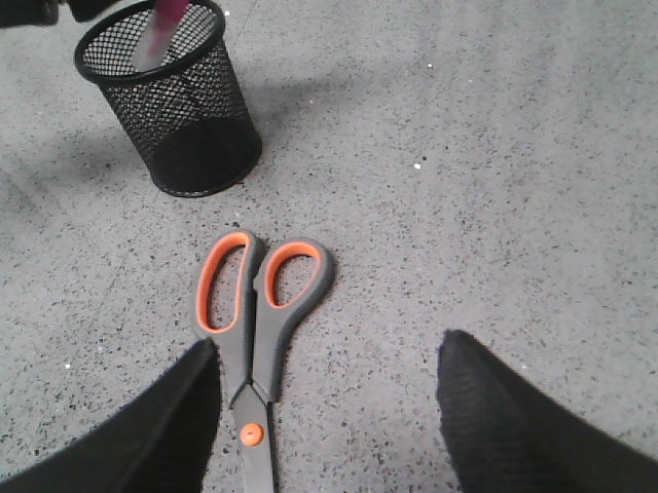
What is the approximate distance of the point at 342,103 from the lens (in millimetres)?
383

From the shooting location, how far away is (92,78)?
0.906 feet

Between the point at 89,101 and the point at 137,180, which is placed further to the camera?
the point at 89,101

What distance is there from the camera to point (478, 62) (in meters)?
0.385

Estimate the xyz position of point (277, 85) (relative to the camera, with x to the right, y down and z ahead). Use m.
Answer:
(-0.046, -0.123, 0.414)

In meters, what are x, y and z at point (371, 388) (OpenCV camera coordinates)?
(0.018, 0.072, 0.239)

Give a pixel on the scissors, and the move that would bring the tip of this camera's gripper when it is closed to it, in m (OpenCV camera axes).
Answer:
(254, 309), offset (-0.043, 0.008, 0.154)

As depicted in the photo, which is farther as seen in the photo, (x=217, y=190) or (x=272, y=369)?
(x=217, y=190)

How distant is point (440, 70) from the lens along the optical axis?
38.8 cm

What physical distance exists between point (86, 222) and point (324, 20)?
278mm

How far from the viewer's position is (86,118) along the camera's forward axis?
1.411 ft

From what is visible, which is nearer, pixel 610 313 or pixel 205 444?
pixel 205 444

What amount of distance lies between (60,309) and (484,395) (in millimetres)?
286

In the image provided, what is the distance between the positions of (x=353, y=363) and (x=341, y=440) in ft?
0.120

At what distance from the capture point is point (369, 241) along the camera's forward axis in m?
0.294

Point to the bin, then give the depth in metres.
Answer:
[176,103], 0.292 metres

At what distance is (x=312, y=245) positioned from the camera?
0.284 meters

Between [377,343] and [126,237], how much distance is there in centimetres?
18.3

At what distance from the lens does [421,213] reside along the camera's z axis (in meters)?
0.301
